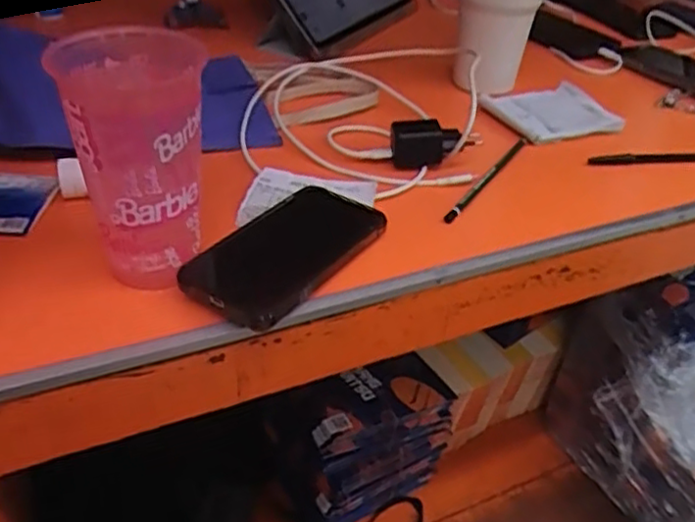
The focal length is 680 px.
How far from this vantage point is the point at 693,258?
60.4cm

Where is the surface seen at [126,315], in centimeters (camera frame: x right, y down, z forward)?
(-15.0, 3.7, 46.2)

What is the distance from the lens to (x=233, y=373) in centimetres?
44.5

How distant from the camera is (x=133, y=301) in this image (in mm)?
453

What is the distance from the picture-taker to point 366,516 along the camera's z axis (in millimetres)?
1052

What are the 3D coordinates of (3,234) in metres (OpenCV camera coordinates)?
(-0.251, -0.020, 0.496)

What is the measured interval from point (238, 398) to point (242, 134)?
260 millimetres

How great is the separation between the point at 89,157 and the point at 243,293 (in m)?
0.160

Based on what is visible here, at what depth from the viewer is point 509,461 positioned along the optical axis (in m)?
1.180

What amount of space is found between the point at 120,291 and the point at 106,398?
0.246 ft

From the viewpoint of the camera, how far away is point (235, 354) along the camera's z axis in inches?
17.10

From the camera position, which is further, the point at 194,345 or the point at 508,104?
the point at 508,104

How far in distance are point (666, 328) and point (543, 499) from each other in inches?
14.05

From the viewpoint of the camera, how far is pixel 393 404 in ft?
3.184

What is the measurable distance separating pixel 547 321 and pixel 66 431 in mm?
955

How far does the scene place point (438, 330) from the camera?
51.2 cm

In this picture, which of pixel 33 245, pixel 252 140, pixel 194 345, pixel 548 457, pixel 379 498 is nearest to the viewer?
pixel 194 345

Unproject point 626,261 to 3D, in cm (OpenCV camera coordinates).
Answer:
(23.3, 0.0, 56.9)

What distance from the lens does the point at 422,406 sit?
994mm

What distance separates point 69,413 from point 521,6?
1.907 ft

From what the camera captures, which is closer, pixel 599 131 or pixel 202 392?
pixel 202 392

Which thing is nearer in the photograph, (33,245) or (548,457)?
(33,245)

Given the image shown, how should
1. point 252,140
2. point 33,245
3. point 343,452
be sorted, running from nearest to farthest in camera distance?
point 33,245 → point 252,140 → point 343,452
